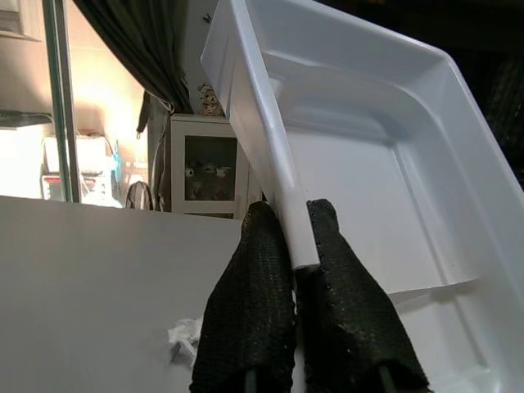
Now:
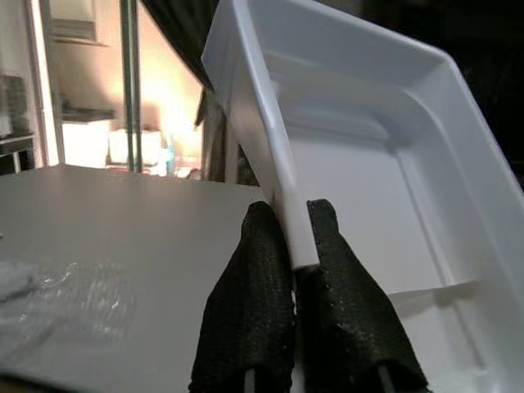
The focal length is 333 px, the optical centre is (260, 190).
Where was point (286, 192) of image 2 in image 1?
moved
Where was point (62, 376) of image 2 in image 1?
out of view
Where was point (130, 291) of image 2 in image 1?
out of view
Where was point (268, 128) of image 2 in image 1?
moved
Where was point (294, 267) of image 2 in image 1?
on the gripper
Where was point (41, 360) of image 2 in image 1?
out of view
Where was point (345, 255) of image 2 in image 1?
on the gripper
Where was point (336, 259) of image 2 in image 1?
on the gripper
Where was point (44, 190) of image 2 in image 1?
out of view
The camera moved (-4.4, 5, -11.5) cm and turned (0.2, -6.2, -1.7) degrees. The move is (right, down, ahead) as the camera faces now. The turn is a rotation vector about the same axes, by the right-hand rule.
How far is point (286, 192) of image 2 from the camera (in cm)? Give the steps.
In image 1: it moved, so can't triangulate
Estimated depth ≈ 7.6 cm
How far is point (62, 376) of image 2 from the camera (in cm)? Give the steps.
In image 1: out of view, so can't triangulate
Estimated depth ≈ 27.1 cm
